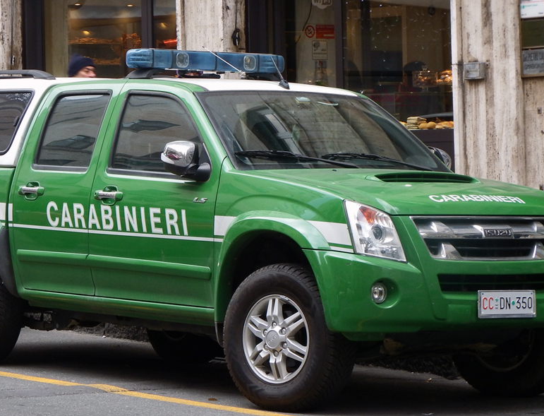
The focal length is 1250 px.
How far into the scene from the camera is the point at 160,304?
7.19 meters

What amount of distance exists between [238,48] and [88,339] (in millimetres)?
4892

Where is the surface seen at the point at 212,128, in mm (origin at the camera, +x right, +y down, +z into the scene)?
(-337, -449, 7091)

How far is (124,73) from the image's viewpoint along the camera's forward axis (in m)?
15.9

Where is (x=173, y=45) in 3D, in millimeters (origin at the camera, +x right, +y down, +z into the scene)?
(-1181, -1955, 15005)

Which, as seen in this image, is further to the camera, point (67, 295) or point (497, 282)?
point (67, 295)

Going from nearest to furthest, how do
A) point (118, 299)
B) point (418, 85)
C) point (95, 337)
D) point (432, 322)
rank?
point (432, 322) → point (118, 299) → point (95, 337) → point (418, 85)

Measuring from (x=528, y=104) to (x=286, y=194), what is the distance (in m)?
5.00

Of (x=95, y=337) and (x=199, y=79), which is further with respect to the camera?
(x=95, y=337)

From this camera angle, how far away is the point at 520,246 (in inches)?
257

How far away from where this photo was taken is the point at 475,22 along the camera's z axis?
37.1 feet

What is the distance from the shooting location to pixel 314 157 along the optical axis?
7145 millimetres

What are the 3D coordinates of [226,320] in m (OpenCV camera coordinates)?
(-0.24, 0.60, 6.68)

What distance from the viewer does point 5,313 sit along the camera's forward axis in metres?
8.10

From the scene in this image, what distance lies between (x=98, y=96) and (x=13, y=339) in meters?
1.71

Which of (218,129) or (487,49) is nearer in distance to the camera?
(218,129)

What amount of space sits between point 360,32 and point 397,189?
22.4 feet

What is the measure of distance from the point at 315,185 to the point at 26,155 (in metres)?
2.40

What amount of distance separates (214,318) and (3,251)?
6.01ft

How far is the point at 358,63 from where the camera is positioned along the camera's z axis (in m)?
13.1

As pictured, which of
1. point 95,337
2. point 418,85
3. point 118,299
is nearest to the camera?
point 118,299

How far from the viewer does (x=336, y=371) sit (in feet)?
20.7

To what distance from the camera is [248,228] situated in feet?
21.6
